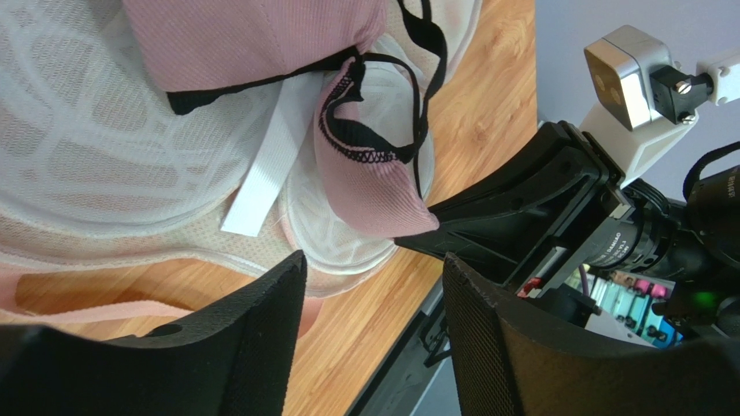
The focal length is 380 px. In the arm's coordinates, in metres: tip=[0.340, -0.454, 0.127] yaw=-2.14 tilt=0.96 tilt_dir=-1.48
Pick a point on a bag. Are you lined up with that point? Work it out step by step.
Bag: at (104, 156)
Spot straight below the gripper: (243, 205)
Error right in the picture ~ -0.058 m
Error up in the picture ~ 0.034 m
Picture right, in the arm's axes = (cos(yaw), sin(yaw)) = (cos(-2.14), sin(-2.14)) = (-0.539, -0.842)
Picture up, in the arm's axes = (-sin(yaw), cos(yaw)) = (0.842, -0.539)
Move = error right * picture right + error up * picture up = -0.058 * (-0.539, -0.842) + 0.034 * (0.842, -0.539) = (0.060, 0.031) m
Goal = tip + move = (0.340, -0.454) + (0.060, 0.031) = (0.400, -0.423) m
Distance to move = sqrt(0.060**2 + 0.031**2) = 0.068 m
Lined up (within 0.02 m)? 0.068 >= 0.02, so no
